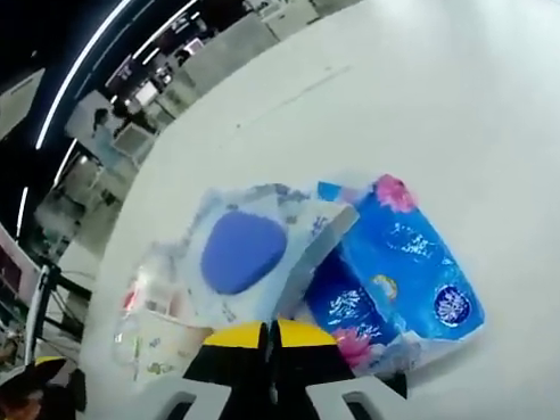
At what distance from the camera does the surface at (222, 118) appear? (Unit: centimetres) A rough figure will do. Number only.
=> 53
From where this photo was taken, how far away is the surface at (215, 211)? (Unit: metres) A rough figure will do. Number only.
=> 0.27
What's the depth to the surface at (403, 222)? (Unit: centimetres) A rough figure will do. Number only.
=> 14
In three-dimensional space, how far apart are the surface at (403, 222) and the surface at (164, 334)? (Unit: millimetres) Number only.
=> 188
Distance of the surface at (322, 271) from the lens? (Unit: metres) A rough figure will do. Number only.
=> 0.14
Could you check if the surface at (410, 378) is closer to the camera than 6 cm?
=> no
